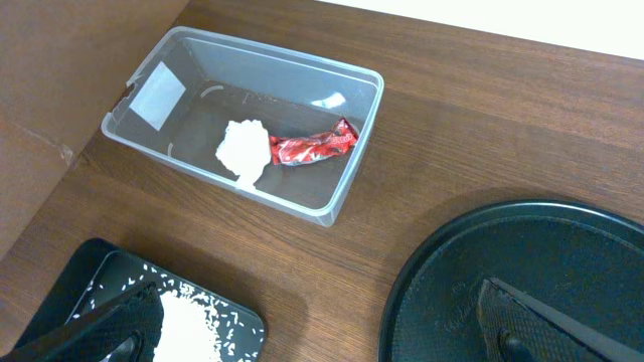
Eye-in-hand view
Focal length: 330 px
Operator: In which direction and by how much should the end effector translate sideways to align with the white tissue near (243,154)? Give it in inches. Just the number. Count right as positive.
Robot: -4.3
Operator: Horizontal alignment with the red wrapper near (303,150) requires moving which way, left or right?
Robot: left
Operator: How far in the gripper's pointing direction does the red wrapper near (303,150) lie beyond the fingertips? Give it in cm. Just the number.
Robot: 33.6
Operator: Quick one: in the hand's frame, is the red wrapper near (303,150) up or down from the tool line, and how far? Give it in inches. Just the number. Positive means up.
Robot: -3.2
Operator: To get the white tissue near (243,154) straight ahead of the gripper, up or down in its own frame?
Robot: down
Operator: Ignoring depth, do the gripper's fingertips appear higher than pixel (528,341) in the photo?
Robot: yes
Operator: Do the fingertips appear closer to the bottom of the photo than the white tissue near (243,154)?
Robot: yes
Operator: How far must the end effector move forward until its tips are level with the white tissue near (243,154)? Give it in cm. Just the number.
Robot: 34.4
